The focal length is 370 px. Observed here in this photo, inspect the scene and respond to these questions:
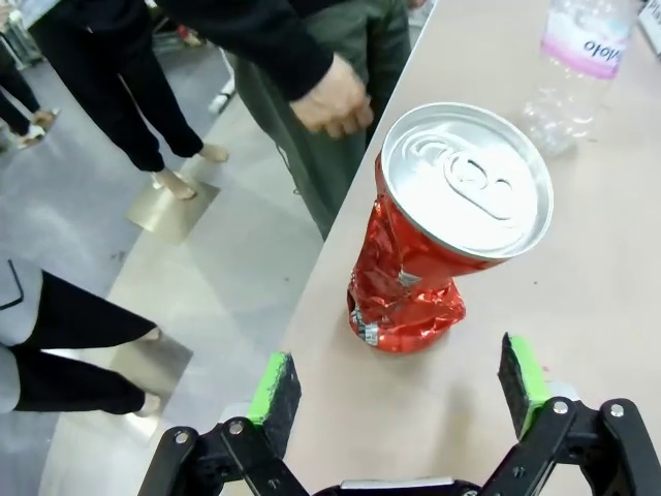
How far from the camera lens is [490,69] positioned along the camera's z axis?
28.8 cm

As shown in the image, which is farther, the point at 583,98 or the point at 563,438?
the point at 583,98

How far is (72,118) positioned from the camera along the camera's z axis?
2.03 meters

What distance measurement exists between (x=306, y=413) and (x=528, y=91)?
301 millimetres

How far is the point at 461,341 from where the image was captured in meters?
0.19

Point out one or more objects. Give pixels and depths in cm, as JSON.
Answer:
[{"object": "plastic bottle", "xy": [586, 47], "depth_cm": 15.5}]

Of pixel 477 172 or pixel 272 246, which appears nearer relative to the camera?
pixel 477 172

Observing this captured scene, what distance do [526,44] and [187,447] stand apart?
0.42 meters

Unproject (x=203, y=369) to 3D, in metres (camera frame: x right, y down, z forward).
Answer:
(-0.399, 0.364, 1.096)

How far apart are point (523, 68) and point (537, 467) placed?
338 millimetres

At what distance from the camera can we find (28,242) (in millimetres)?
1547

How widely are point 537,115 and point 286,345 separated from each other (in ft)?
0.74

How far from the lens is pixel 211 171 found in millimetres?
1502

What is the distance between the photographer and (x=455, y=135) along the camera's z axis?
0.10 m

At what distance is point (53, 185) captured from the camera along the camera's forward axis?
67.72 inches

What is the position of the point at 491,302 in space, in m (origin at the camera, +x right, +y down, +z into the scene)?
(0.089, 0.027, 0.195)

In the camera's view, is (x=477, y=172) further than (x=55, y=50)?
No

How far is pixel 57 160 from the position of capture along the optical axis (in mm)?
1830
